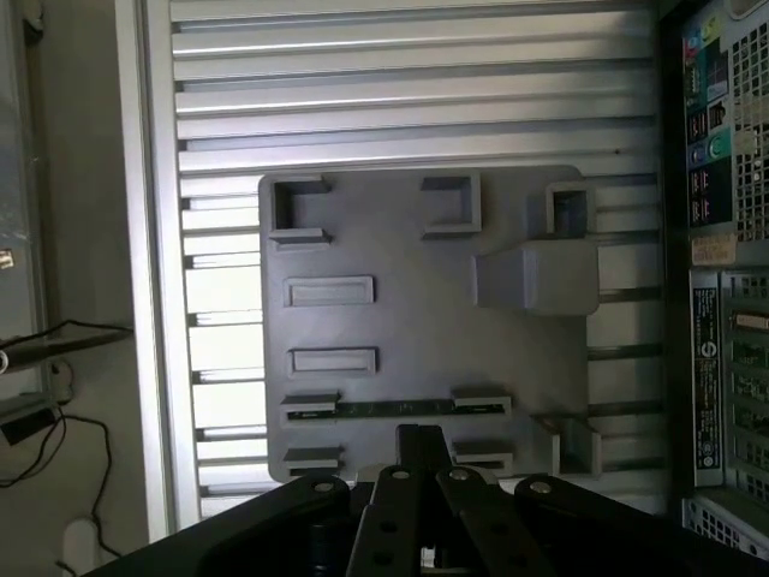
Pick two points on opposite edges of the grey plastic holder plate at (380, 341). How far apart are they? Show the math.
Physical span: about 21.5 cm
Opposite edges: (264, 328), (584, 319)
Span in the image = sqrt((584 - 264)^2 + (328 - 319)^2) = 320 px
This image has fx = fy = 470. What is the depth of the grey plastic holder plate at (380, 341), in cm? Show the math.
Distance from the camera = focal length * physical span / span in the image = 470 * 21.5 / 320 = 31.6 cm
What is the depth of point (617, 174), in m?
0.323
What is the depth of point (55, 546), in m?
1.200
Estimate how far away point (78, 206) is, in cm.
114.1
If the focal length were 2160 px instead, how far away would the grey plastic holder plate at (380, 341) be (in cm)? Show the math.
Distance from the camera = focal length * physical span / span in the image = 2160 * 21.5 / 320 = 145.1 cm
